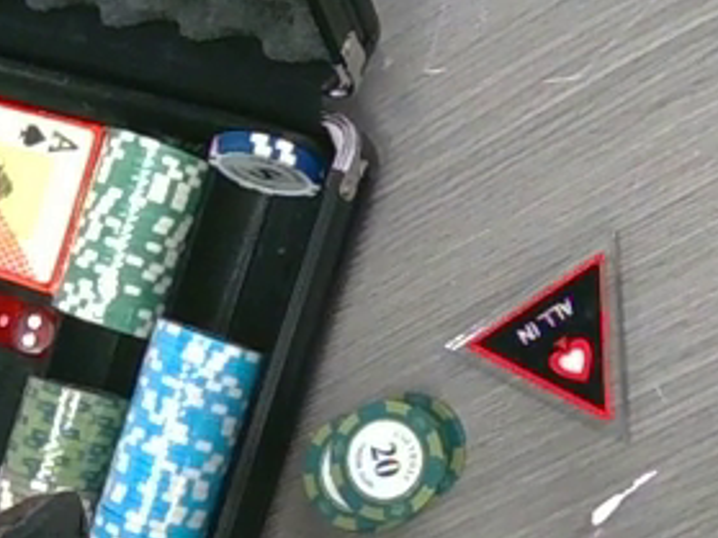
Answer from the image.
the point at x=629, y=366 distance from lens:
36.5 cm
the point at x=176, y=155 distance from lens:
39.8 cm
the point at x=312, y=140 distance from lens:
38.5 cm
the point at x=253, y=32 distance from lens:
38.5 cm
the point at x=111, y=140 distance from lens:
40.3 cm
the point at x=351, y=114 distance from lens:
42.2 cm
